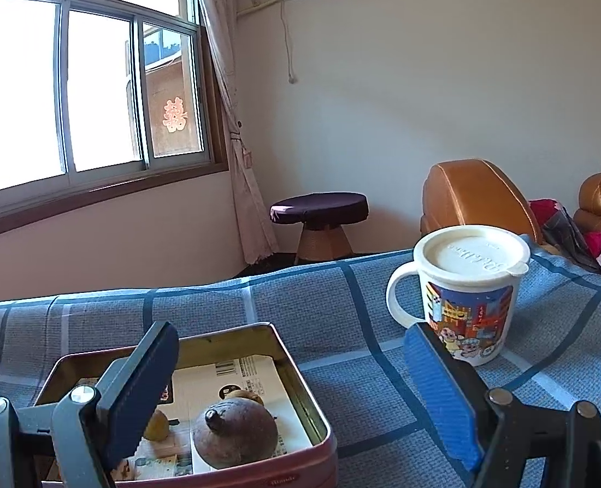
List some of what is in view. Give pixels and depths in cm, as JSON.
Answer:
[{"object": "lidded mug", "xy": [469, 290], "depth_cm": 21.6}]

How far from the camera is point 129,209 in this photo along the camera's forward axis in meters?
1.495

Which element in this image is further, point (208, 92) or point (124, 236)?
point (208, 92)

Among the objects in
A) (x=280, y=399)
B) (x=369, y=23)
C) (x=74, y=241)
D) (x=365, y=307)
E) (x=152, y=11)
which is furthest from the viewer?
(x=369, y=23)

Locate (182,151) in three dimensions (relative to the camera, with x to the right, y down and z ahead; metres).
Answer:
(-0.762, -0.601, 2.026)

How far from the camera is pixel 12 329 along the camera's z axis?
279 millimetres

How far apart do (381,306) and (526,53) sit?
96.54 inches

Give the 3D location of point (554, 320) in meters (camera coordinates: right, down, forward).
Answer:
(0.227, 0.069, 0.230)

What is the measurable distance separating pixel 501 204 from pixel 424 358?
1.125 meters

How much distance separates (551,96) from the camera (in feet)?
5.600

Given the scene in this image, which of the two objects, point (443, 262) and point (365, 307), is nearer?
point (443, 262)

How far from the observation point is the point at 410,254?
36.6 cm

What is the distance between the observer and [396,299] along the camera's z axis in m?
0.329

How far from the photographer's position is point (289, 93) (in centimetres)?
233.5

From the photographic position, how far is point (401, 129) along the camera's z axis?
2.168 meters

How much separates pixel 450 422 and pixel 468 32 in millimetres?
2533

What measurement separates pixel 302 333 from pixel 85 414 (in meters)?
0.259

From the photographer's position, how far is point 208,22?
1857 mm
